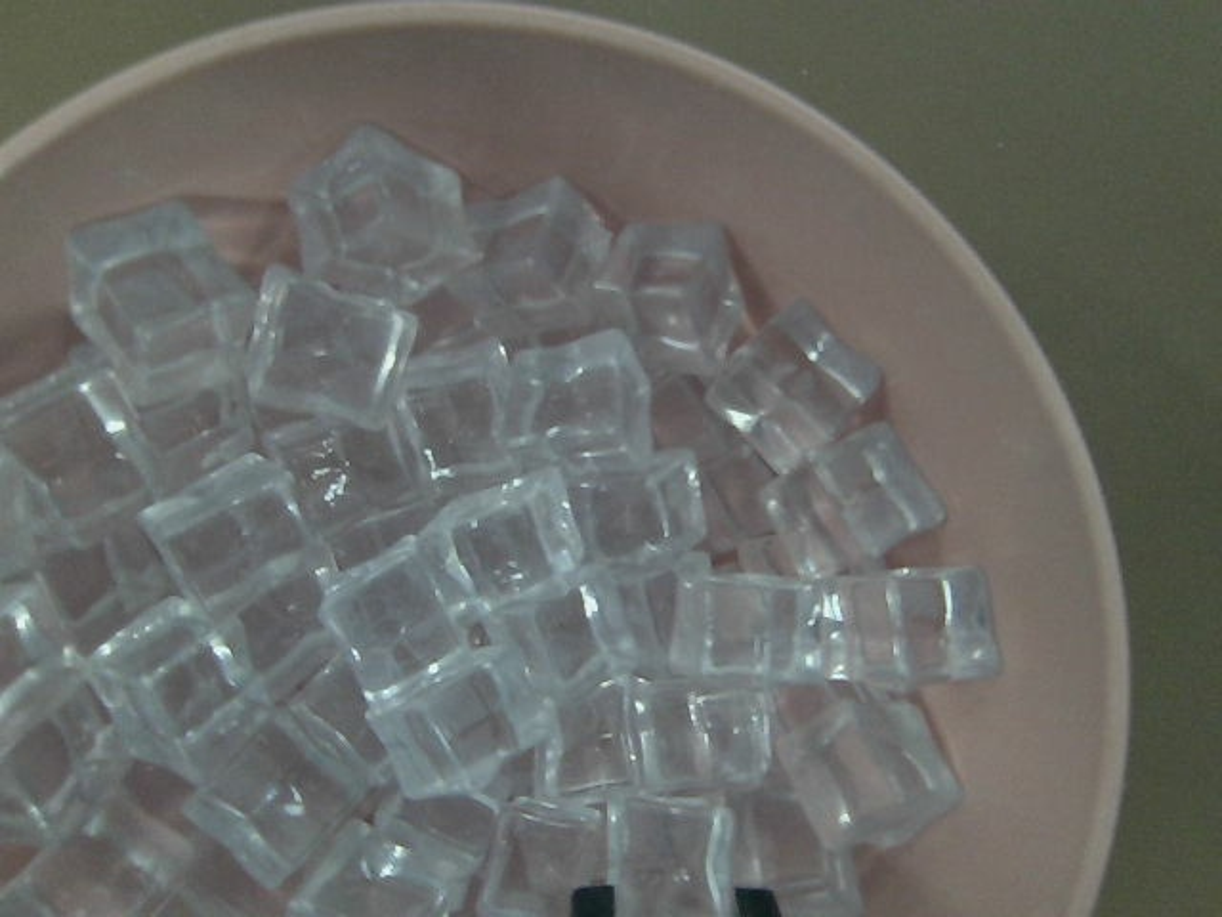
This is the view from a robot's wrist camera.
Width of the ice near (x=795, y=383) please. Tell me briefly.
Close to 0.028 m.
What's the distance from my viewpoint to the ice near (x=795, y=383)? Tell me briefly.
Roughly 0.192 m.
